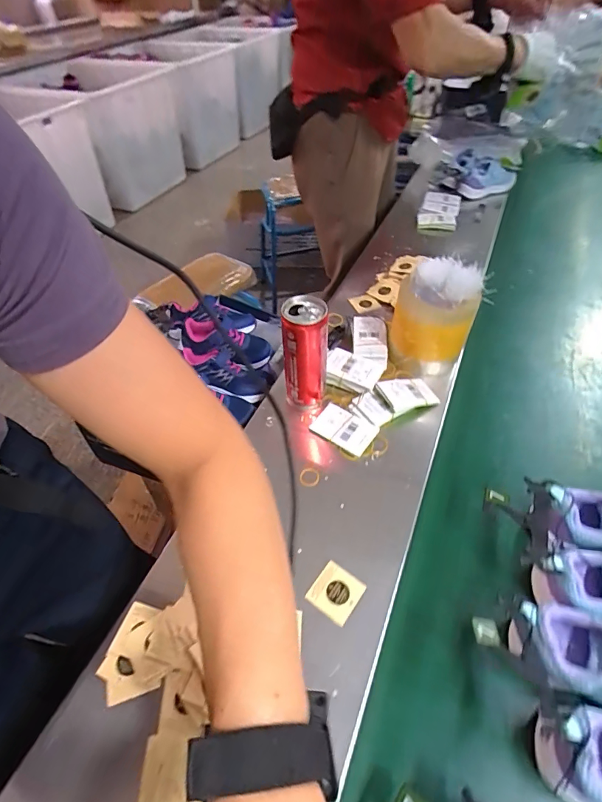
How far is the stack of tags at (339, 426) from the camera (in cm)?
54.3
